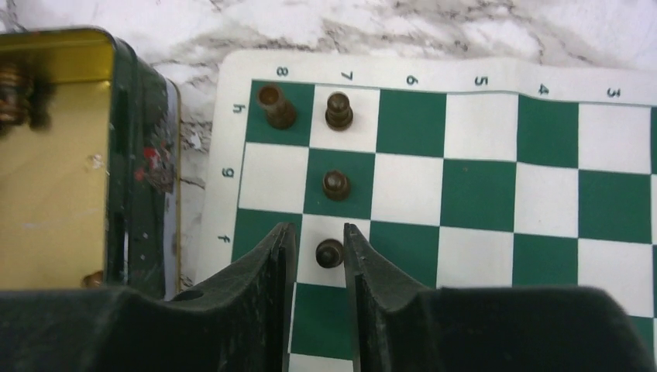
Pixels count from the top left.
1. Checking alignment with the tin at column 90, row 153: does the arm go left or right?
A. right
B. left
B.
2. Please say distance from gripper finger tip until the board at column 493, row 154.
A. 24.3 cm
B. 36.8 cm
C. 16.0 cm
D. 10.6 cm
D.
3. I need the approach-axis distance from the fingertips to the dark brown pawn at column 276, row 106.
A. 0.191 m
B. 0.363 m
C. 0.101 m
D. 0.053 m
D.
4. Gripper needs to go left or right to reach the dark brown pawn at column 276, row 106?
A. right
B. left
B.
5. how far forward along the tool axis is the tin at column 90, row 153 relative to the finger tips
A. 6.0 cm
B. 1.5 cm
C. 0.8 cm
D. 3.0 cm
A.
